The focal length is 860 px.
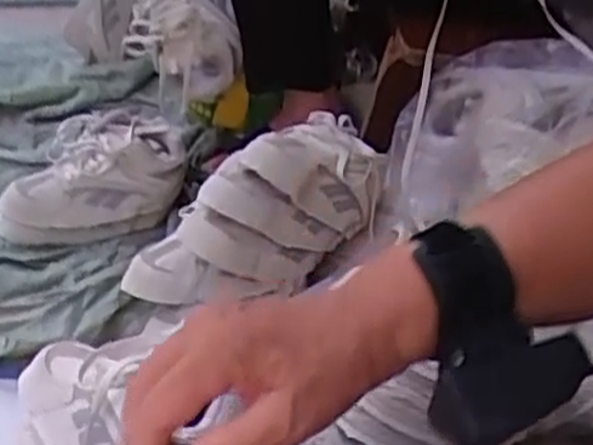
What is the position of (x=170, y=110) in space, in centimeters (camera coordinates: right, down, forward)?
(-21.1, -18.7, 143.7)

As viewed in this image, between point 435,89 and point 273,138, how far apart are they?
0.311 m

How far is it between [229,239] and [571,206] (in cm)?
53.1

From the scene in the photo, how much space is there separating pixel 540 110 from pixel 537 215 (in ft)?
2.131

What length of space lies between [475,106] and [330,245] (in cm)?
28.4

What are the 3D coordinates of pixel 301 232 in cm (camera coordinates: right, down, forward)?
(0.5, 1.1, 95.2)

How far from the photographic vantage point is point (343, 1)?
153.2 cm

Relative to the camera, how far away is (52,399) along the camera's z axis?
0.643m

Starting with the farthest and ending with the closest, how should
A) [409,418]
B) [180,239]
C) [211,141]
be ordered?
[211,141] > [180,239] > [409,418]

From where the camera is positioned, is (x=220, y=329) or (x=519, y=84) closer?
(x=220, y=329)

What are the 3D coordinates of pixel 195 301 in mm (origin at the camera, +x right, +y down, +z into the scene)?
(-110, 86, 939)

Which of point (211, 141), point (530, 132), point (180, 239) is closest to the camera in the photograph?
point (180, 239)

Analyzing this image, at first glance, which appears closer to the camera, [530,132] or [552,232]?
[552,232]

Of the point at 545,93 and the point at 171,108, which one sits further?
the point at 171,108

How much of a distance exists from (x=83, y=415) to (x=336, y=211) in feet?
1.469

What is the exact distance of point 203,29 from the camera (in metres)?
1.161

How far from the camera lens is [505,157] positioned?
3.354ft

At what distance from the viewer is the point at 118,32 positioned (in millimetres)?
1521

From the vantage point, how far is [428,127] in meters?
1.134

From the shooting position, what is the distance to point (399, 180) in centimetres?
105.2

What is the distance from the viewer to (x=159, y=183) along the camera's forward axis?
3.779 feet

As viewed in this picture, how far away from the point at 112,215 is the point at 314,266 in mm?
323

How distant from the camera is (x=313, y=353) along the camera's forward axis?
355mm
